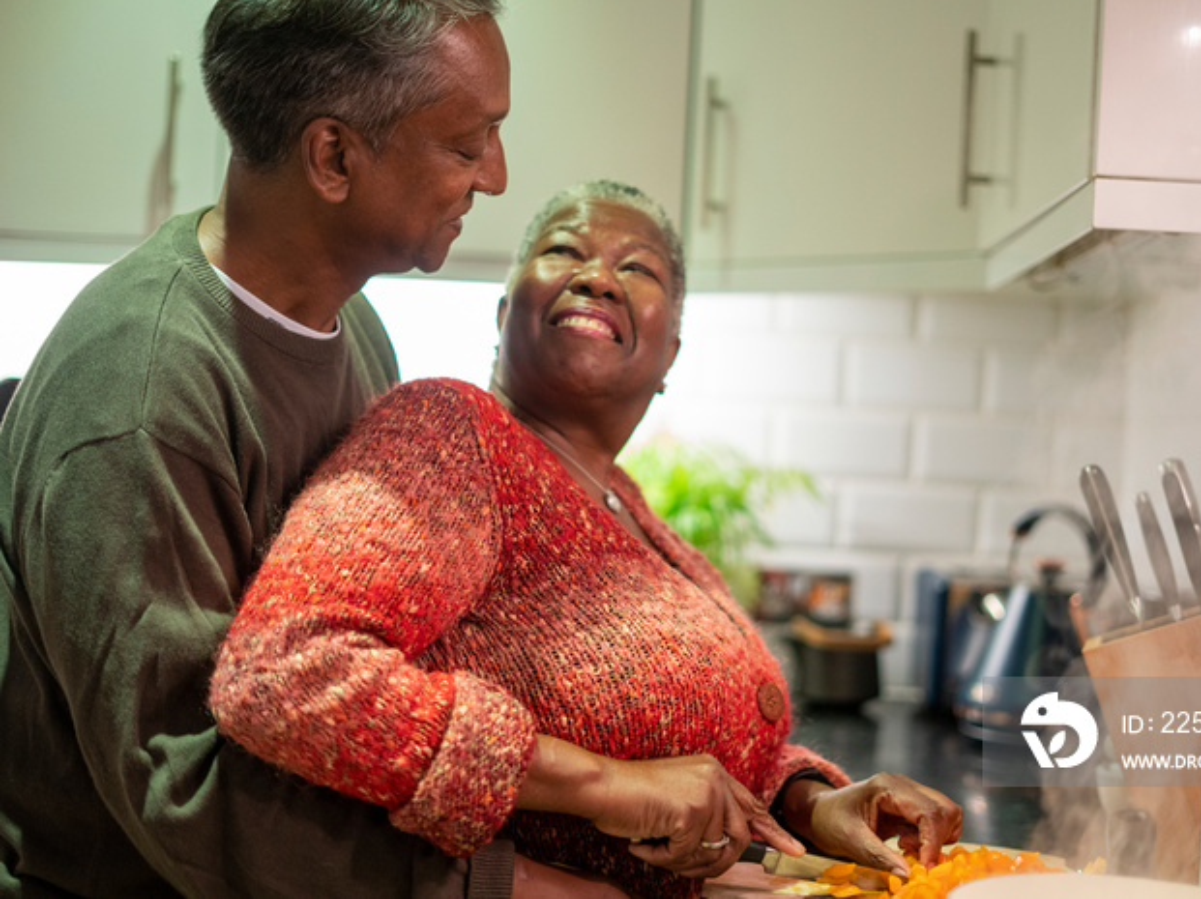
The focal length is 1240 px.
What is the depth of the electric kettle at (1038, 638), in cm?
207.0
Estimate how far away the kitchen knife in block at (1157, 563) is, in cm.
124.8
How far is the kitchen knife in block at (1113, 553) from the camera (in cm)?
126.8
